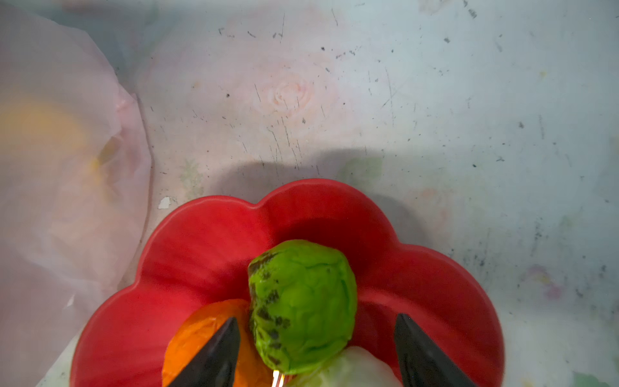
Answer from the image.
[request] How distant is the green fruit at 303,308 from the gripper fingertips (m)?
[reply] 0.012
